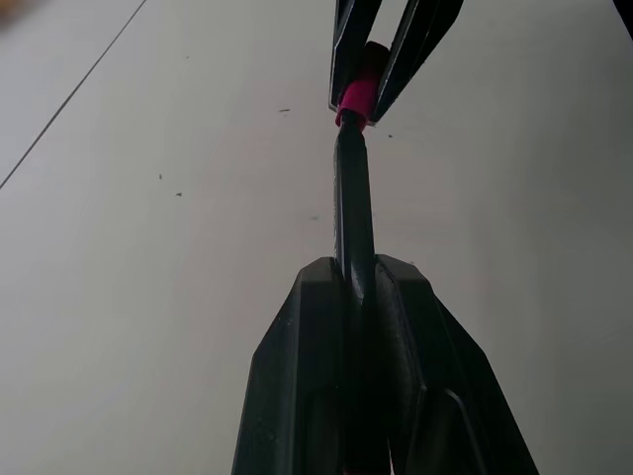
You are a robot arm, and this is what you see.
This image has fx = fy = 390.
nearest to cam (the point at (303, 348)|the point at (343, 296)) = The point at (303, 348)
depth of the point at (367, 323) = 0.081 m
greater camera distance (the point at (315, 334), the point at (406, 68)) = The point at (406, 68)
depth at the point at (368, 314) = 0.081 m
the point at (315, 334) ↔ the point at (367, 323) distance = 0.020 m
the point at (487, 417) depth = 0.057 m
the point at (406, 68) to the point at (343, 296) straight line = 0.065 m
